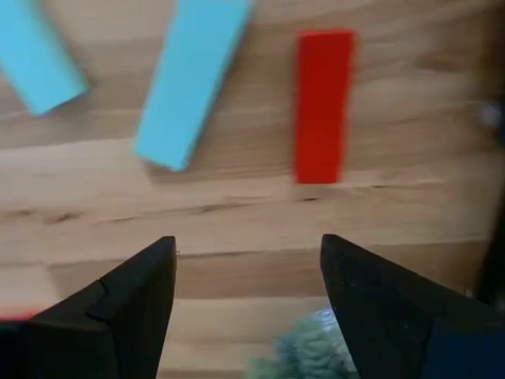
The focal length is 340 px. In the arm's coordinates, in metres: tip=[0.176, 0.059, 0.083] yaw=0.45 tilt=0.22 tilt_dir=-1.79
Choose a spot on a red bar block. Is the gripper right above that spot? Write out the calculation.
Red bar block: pixel (326, 46)
Spot straight below the gripper: (264, 128)
Gap right in the image ≈ 0.028 m
Gap up in the image ≈ 0.048 m
Image right, in the arm's axes = (cos(yaw), sin(yaw)) = (cos(0.45), sin(0.45)) = (0.900, 0.435)
Image up, in the arm's axes = (-sin(yaw), cos(yaw)) = (-0.435, 0.900)
Move = gap right * image right + gap up * image up = 0.028 * (0.900, 0.435) + 0.048 * (-0.435, 0.900) = (0.004, 0.055) m
New position = tip + move = (0.176, 0.059) + (0.004, 0.055) = (0.180, 0.114) m
Distance to move = sqrt(0.004^2 + 0.055^2) = 0.055 m
Lined up (within 0.02 m)? 0.055 >= 0.02, so no
